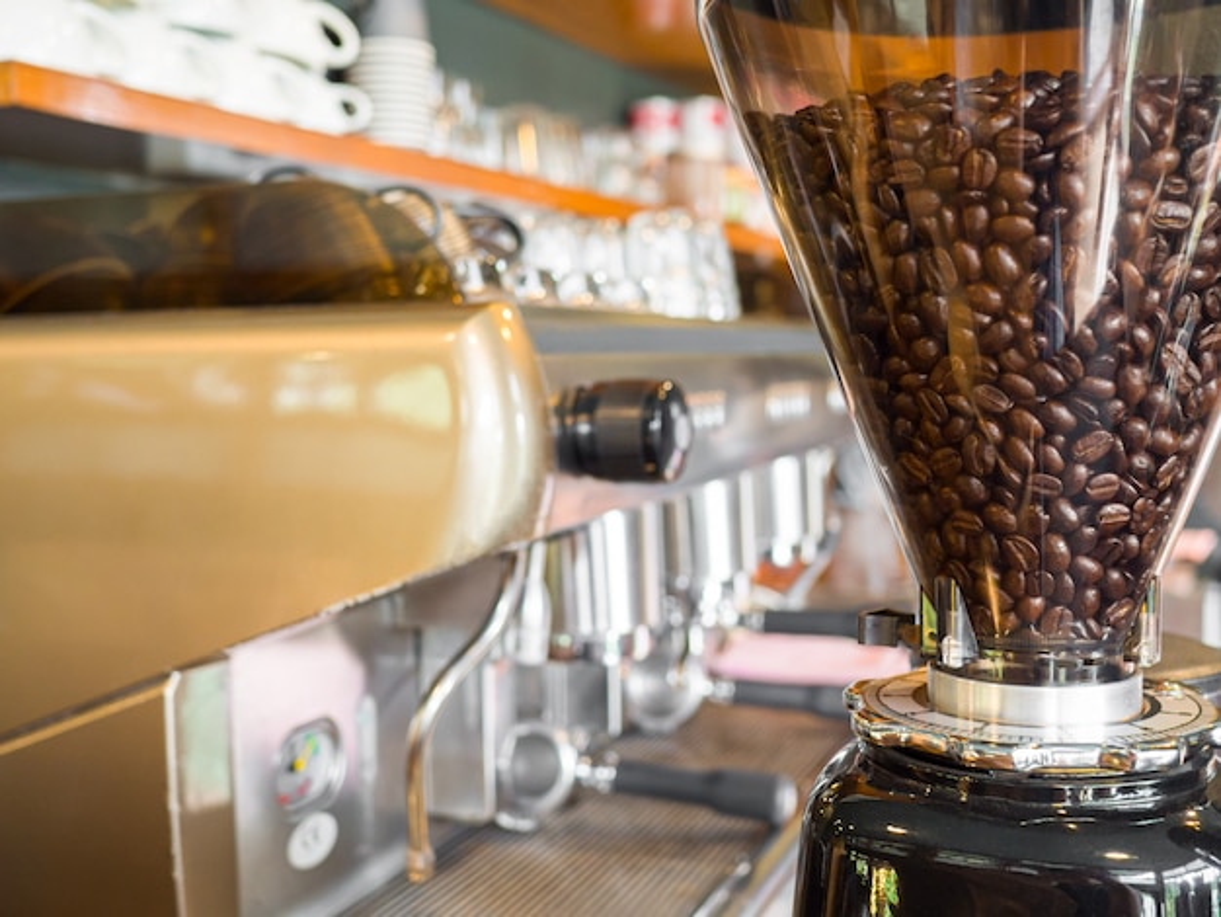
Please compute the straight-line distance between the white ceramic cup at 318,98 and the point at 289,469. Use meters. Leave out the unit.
0.56
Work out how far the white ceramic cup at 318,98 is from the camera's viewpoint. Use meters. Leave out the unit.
1.56
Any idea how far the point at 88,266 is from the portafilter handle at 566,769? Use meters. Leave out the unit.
0.45
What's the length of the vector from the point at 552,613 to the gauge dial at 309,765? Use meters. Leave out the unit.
0.21
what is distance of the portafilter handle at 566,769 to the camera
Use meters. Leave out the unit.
1.41
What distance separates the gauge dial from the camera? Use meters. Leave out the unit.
1.24
